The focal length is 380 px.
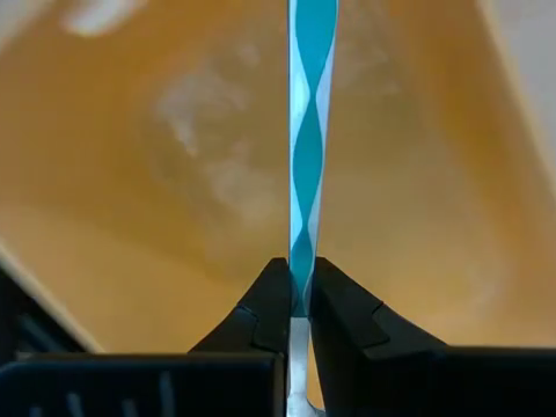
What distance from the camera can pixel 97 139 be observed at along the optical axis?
0.487 ft

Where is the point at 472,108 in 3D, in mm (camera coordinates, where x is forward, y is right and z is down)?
(152, 77, -40)

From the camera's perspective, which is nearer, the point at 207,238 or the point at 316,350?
the point at 316,350

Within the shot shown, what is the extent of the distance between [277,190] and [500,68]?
0.099m

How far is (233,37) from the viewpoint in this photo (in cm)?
14.3

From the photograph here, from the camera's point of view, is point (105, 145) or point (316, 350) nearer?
point (316, 350)

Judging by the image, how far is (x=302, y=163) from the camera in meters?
0.077

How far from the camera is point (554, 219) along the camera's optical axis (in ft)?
0.557

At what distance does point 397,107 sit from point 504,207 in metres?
0.067

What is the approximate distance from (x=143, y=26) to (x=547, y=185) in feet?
0.584

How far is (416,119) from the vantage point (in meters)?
0.154

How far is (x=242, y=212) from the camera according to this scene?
0.170 metres

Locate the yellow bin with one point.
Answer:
(99, 198)

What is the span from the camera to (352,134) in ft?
0.514

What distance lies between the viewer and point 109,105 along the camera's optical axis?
5.86 inches

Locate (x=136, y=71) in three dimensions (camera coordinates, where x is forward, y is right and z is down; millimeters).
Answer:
(147, -56, -54)

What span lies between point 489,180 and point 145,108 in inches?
5.84

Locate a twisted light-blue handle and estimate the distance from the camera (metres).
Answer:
[309, 138], 0.076 metres

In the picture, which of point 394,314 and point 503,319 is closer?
point 394,314
